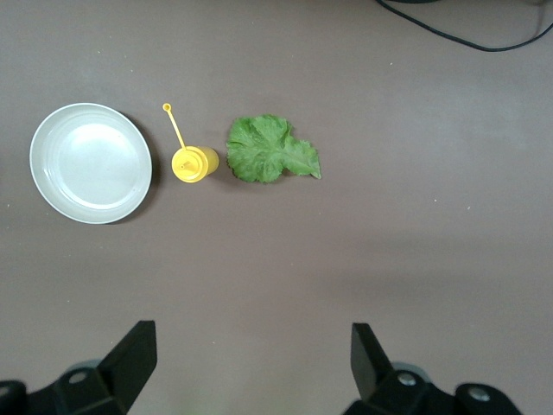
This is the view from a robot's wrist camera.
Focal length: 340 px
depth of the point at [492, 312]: 638 mm
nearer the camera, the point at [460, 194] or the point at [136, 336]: the point at [136, 336]
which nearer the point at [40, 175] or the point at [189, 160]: the point at [189, 160]
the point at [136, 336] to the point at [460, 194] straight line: 609 mm
